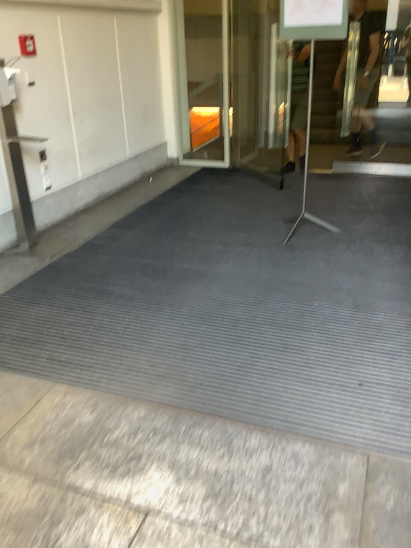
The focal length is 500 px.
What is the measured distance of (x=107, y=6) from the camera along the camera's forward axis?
457cm

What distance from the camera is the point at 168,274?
10.9 ft

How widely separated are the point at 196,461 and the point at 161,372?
1.90ft

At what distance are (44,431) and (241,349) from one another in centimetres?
100

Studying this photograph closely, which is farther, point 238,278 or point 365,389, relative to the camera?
point 238,278

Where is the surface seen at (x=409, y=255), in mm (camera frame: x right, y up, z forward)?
(1422, 130, 3437)

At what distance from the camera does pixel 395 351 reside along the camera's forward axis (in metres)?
2.44

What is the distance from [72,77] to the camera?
4283 mm

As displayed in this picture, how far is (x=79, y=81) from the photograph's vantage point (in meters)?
4.39

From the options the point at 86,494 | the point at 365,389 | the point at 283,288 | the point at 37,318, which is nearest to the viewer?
the point at 86,494

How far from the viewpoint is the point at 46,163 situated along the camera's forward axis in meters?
4.13

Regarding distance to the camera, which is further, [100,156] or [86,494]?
[100,156]

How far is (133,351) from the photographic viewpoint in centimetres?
253

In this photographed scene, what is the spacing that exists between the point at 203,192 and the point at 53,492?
3.62 meters

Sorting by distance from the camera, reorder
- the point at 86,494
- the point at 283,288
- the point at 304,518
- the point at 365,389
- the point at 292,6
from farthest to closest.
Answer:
the point at 292,6 → the point at 283,288 → the point at 365,389 → the point at 86,494 → the point at 304,518

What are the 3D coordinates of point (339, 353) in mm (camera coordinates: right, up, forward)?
(663, -395, 2458)

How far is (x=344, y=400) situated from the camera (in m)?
2.13

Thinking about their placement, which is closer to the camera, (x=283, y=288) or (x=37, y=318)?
(x=37, y=318)

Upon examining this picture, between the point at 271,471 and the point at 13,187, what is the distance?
2.82m

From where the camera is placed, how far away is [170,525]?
5.32 feet

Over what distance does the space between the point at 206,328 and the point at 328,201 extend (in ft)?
7.82

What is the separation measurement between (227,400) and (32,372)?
956 millimetres

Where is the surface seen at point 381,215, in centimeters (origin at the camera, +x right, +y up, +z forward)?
(150, 50, 421)
